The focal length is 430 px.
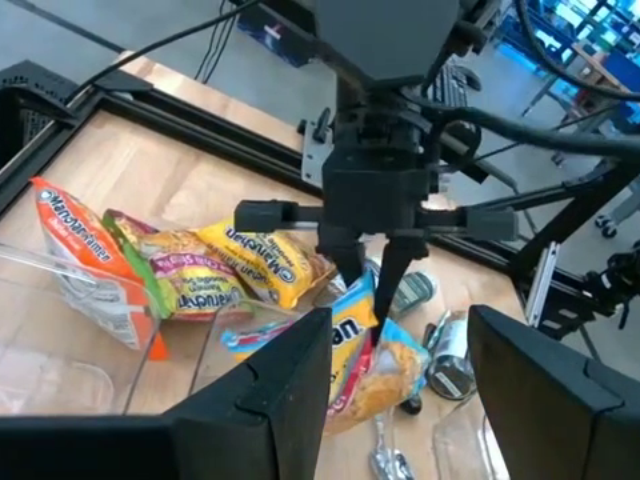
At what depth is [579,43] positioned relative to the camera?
4590 mm

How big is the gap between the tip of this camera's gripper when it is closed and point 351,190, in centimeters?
12.9

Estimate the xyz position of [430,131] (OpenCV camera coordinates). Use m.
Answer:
(0.064, -0.063, 0.246)

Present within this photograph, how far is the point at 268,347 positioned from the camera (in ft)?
0.268

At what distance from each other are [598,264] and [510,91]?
2.437 meters

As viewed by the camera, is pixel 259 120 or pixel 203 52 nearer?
pixel 259 120

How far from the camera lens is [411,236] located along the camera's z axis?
27.5 cm

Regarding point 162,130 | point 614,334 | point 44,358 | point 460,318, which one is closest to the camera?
point 44,358

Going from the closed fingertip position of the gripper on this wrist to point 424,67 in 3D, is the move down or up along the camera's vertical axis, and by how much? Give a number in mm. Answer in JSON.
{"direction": "up", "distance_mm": 102}

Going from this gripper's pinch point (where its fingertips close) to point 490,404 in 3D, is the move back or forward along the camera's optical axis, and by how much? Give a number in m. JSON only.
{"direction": "back", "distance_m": 0.020}

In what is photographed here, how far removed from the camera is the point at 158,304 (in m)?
0.347

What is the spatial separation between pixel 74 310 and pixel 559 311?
83.1 cm

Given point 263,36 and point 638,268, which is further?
point 263,36

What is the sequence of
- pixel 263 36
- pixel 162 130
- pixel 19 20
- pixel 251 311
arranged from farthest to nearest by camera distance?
pixel 263 36 → pixel 19 20 → pixel 162 130 → pixel 251 311

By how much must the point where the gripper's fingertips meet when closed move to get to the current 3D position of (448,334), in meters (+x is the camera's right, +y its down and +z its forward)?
(0.143, 0.099, 0.424)

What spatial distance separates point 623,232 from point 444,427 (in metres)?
4.316

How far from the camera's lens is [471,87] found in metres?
1.334

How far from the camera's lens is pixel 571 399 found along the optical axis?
2.31 inches

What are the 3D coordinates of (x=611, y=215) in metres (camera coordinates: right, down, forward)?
(2.761, -0.235, 3.852)

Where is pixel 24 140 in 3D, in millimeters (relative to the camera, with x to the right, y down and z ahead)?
(-334, -113, 517)

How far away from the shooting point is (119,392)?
36.4 cm

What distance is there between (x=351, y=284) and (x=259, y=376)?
229mm

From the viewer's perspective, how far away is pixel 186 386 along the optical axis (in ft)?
1.285

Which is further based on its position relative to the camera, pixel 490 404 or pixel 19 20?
pixel 19 20

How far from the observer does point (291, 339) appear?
8.5 cm

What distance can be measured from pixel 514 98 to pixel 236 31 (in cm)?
313.1

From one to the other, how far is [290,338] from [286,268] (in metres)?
0.378
